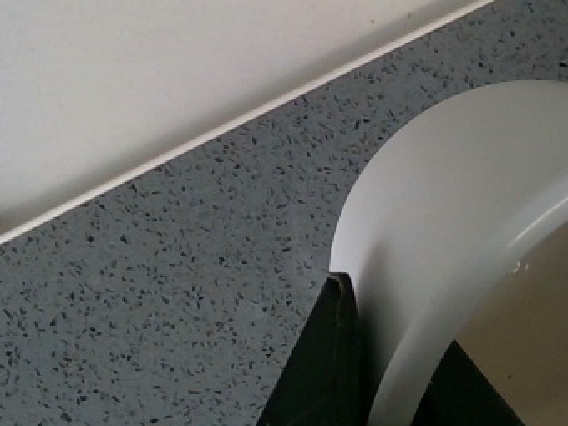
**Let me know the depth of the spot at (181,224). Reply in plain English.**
From the viewpoint of this photo, the spot at (181,224) is 24.3 cm away.

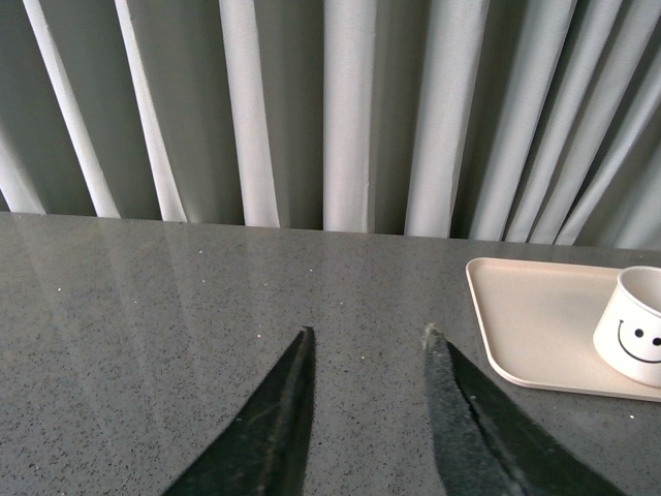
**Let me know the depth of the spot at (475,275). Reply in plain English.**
From the viewpoint of this photo, the spot at (475,275) is 55.9 cm away.

